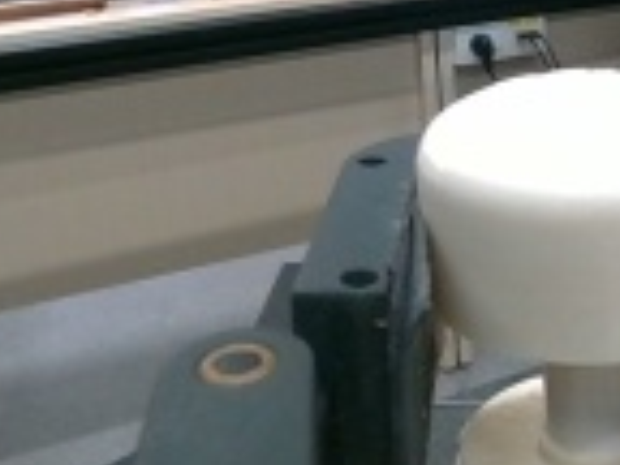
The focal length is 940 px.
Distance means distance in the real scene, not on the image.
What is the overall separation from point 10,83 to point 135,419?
107.8cm

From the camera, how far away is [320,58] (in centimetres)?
156.6

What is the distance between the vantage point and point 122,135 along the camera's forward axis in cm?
154.1

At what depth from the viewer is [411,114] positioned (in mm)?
1643

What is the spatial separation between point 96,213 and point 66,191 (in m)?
0.057

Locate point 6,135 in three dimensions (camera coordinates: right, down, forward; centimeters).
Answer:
(-44.0, -15.0, 150.0)

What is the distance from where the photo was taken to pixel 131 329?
225.9cm

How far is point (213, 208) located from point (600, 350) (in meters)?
1.551

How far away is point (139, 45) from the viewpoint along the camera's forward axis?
968mm

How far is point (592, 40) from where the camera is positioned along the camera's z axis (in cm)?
163.9

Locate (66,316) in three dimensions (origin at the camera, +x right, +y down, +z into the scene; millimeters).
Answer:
(-548, 188, 2364)

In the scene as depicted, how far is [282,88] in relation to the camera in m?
1.569

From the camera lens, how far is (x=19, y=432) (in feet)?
6.319

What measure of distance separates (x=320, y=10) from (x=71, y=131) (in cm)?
63.1

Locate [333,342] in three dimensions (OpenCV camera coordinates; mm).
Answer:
(2, 9, 80)

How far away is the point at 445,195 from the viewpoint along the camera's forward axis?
85mm
